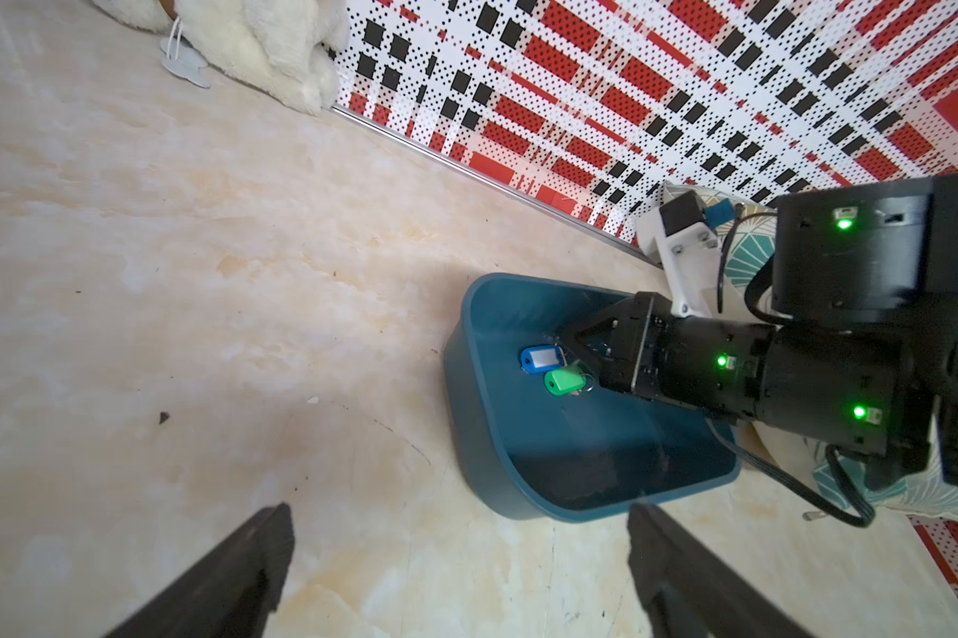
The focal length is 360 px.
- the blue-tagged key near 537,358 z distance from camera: 33 centimeters
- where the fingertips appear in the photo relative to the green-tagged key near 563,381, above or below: below
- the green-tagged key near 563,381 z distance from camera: 33 centimeters
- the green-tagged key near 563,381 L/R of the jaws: right
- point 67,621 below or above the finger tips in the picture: below
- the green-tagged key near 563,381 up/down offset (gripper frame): 11 centimeters down
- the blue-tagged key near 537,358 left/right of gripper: right
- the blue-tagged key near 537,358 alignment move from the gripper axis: 7 centimeters right, then 9 centimeters down
